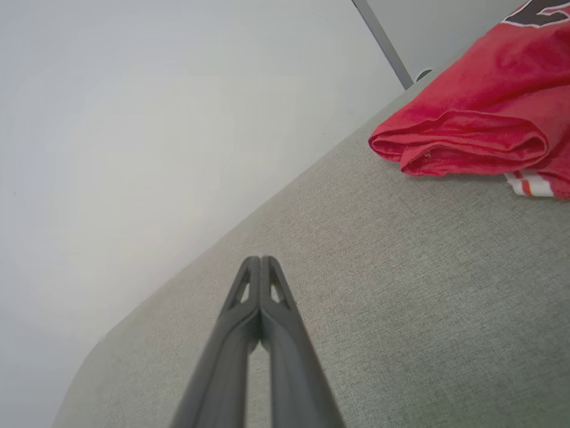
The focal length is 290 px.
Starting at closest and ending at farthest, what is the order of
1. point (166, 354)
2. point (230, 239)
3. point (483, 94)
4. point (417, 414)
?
point (417, 414) < point (483, 94) < point (166, 354) < point (230, 239)

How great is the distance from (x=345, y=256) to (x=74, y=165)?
621 mm

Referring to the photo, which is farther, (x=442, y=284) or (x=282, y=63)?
(x=282, y=63)

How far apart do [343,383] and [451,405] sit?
63mm

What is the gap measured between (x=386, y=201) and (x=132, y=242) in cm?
65.0

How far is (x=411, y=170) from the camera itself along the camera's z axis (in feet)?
0.827

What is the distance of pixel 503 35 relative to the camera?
0.235 meters

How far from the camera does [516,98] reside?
0.215 m

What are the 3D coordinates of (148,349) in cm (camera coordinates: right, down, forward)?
(-19.4, 19.3, 39.7)

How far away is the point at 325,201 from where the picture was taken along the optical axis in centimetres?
33.3

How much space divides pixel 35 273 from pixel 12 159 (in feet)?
1.016

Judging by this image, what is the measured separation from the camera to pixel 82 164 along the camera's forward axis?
58.9 centimetres

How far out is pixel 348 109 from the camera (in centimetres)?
59.1

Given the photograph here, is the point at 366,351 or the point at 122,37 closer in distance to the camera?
the point at 366,351

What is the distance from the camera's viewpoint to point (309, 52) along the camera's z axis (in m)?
0.529

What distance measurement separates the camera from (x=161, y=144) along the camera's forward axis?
0.589 meters

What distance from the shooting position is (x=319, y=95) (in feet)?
1.876

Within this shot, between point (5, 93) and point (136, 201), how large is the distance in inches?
12.14

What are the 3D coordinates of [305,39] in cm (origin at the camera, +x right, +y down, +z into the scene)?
(3.6, -30.9, 51.7)

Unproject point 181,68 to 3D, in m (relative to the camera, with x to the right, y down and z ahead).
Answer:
(-0.190, -0.269, 0.520)

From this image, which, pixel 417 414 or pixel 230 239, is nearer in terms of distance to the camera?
pixel 417 414

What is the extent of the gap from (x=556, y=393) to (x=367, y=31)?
0.558 metres

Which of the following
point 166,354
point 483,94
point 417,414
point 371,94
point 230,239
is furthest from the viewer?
point 371,94
